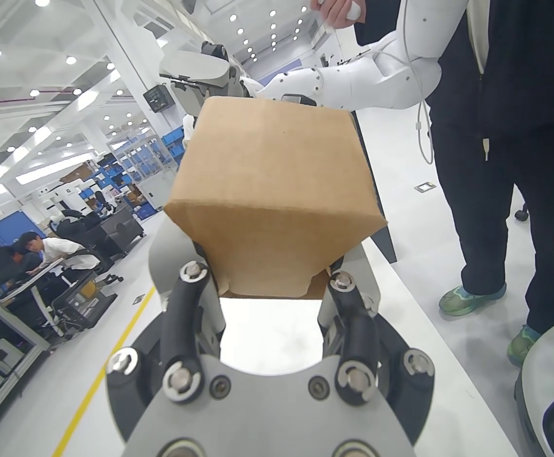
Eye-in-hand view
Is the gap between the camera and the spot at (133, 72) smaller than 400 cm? No
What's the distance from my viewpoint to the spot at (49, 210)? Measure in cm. ~351 cm
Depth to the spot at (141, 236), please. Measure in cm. ~446 cm
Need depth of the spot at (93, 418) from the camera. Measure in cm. ~137 cm
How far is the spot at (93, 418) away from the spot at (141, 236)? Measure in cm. ~359 cm
